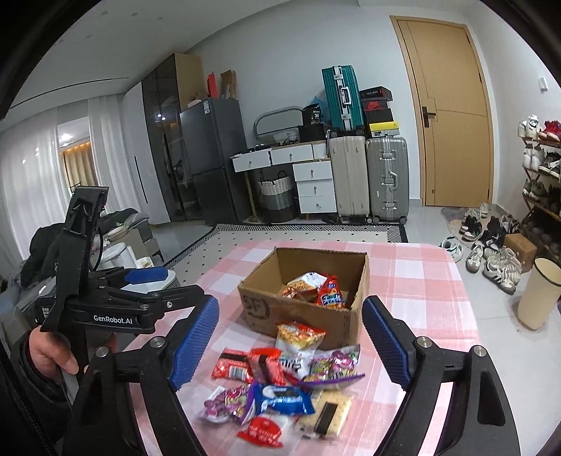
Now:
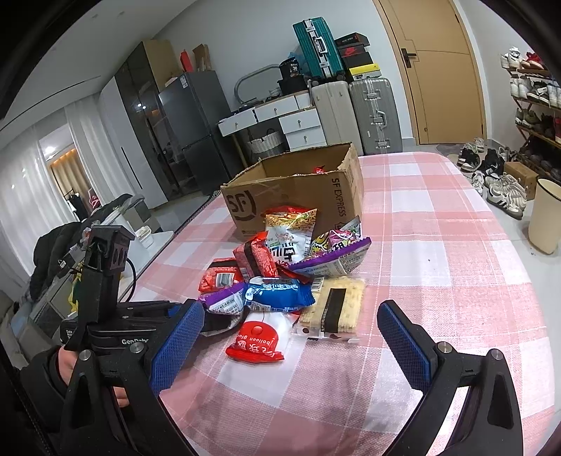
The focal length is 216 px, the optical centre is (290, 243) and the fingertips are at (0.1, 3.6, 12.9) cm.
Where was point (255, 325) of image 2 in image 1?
[264, 421]
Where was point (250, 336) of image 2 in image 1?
[260, 428]
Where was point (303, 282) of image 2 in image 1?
[305, 390]
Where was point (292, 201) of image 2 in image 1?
[304, 319]
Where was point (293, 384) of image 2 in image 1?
out of view
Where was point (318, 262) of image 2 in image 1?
[320, 382]
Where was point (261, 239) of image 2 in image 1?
[274, 356]
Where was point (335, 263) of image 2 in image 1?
[333, 385]
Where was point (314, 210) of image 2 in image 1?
[323, 333]
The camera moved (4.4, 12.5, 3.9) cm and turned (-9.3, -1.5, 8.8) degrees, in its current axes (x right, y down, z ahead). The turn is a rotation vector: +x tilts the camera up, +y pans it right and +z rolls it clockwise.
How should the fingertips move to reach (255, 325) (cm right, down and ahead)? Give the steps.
In image 1: (264, 421)
Lens distortion: too large to triangulate
Estimated depth ~ 22.1 cm
Right of the camera ~ -3.8 cm
Down from the camera ~ 9.0 cm
Offset = (right, down, depth) - fingertips = (-3.8, 9.0, 22.1) - (0.1, 3.6, 12.9) = (-3.9, 5.4, 9.2) cm
Between the fingers? no
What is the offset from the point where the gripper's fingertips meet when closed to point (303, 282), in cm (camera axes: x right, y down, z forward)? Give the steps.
In image 1: (305, 390)
Lens distortion: too large to triangulate
Estimated depth ~ 27.0 cm
Right of the camera = (x - centre x) * depth / focal length = (303 - 290) * 27.0 / 216 = 1.6 cm
Down from the camera = (y - centre y) * depth / focal length = (282 - 243) * 27.0 / 216 = 4.9 cm
Offset = (right, down, depth) - fingertips = (1.6, 4.9, 27.0) - (0.1, 3.6, 12.9) = (1.5, 1.3, 14.1) cm
Between the fingers? no
